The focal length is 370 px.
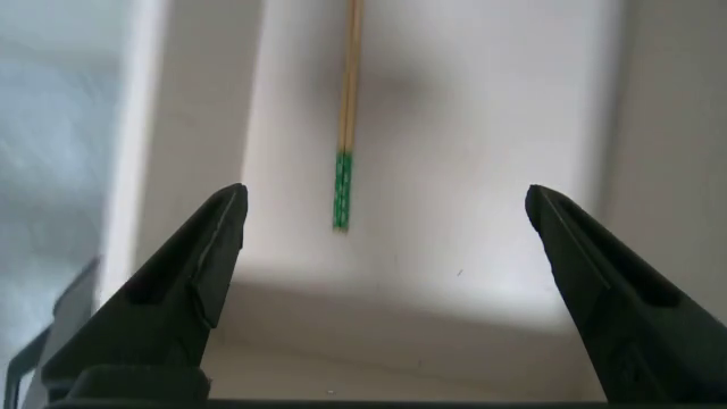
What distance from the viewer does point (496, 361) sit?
0.333 meters

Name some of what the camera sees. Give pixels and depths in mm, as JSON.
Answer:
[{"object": "drawer floor", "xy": [489, 170], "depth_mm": 339}, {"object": "chopsticks", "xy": [345, 125], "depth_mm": 353}]

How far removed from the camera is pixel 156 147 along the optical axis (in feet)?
0.779

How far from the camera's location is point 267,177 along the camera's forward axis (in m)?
0.354

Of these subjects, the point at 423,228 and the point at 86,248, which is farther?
the point at 86,248

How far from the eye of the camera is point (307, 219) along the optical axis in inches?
13.85

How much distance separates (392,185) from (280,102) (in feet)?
0.436

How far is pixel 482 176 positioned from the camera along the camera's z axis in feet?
1.114

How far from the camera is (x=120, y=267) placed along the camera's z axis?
0.229 meters

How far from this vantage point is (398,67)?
34.6cm

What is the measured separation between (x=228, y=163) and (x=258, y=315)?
14.5 cm

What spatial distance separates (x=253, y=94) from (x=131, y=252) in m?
0.185

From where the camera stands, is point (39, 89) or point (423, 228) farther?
point (39, 89)

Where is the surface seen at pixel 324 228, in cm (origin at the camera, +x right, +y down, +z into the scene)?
(-3.6, 2.4, 35.0)

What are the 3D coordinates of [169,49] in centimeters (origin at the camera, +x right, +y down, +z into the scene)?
(-12.3, -9.8, 23.6)

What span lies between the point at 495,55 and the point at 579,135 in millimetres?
104

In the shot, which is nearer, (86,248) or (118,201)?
(118,201)

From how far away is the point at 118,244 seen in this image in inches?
9.00
